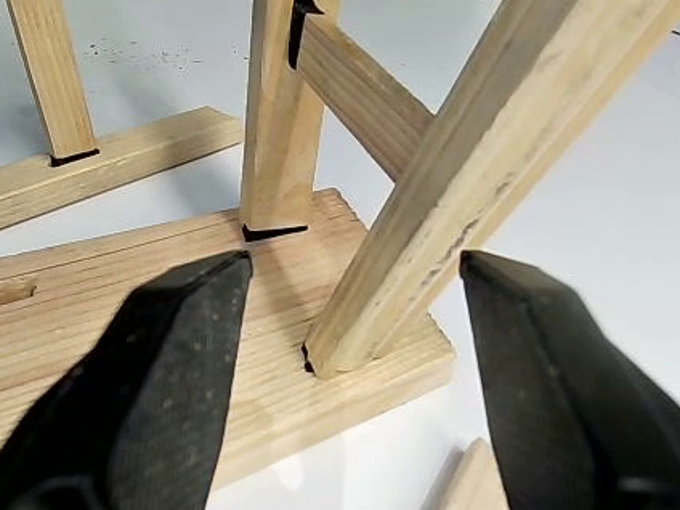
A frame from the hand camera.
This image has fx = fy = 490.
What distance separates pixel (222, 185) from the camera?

About 315 millimeters.

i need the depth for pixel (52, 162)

About 288 millimeters.

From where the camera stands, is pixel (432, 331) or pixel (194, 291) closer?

Pixel (194, 291).

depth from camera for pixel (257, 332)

About 211 millimeters.

